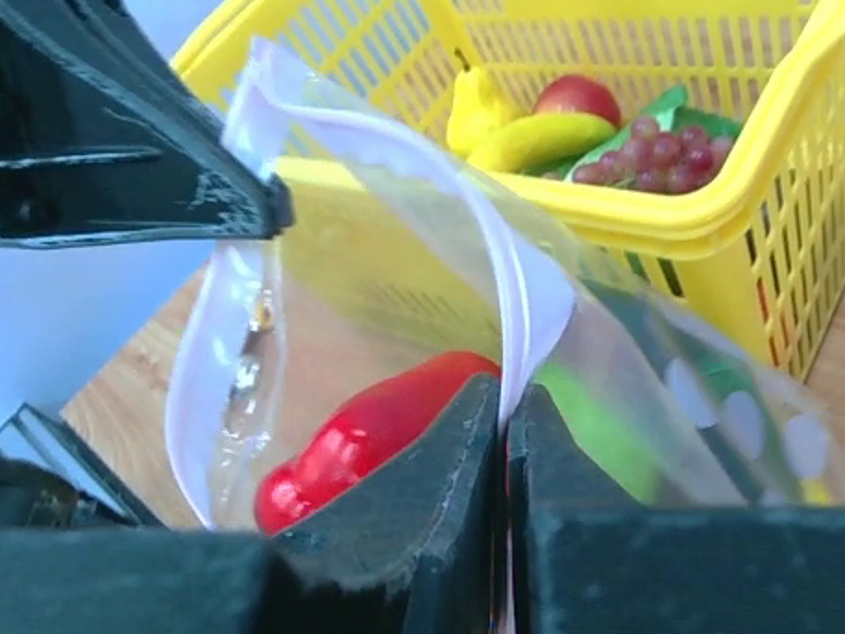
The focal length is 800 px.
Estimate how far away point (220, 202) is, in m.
0.214
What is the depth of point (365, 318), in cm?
23.2
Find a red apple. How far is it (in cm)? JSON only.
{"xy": [575, 95], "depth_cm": 62.7}
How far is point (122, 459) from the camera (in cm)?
68.4
